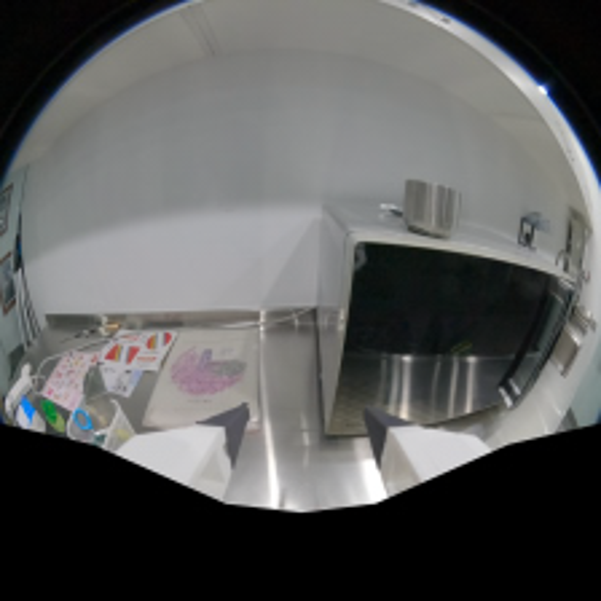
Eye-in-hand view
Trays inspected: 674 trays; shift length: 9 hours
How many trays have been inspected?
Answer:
A total of 674 trays have been inspected.
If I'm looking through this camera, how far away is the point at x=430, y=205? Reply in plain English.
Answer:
It's roughly 0.178m from the lens.
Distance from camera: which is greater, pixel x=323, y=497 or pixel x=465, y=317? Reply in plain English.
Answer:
That's pixel x=465, y=317.
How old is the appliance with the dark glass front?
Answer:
The photo cannot show its age.
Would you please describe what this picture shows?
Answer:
A gripper faces a shiny metal work surface holding a large dark-fronted appliance with a metal container on top, alongside several colorful printed sheets, against a plain pale wall.
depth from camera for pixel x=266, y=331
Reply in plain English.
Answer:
About 0.578m from the camera.
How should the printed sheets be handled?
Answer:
Gently, by the edges, without creasing them.
